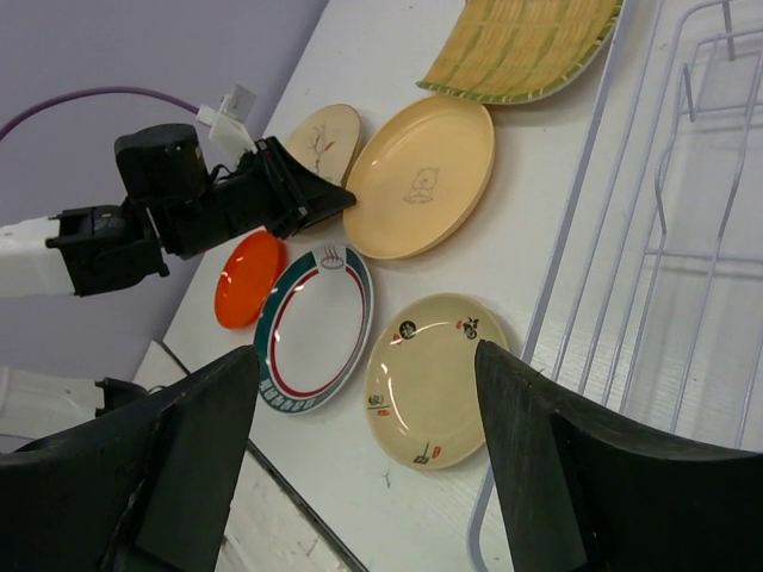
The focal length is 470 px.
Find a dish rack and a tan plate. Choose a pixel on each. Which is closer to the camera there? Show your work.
Dish rack: pixel (647, 322), depth ≈ 32.0 cm
Tan plate: pixel (417, 181), depth ≈ 52.7 cm
Compare the depths: 32.0 < 52.7
Answer: dish rack
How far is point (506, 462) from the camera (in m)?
0.113
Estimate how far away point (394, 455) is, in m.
0.403
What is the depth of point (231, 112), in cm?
47.6
